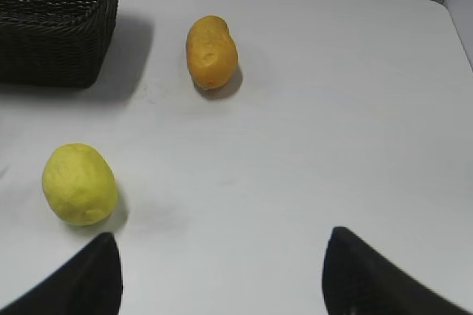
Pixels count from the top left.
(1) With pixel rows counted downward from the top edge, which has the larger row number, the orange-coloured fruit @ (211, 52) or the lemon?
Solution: the lemon
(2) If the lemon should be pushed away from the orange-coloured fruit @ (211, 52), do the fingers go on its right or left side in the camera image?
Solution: right
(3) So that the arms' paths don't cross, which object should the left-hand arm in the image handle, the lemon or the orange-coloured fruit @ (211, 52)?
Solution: the lemon
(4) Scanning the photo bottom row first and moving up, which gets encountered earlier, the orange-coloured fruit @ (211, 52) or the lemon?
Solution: the lemon
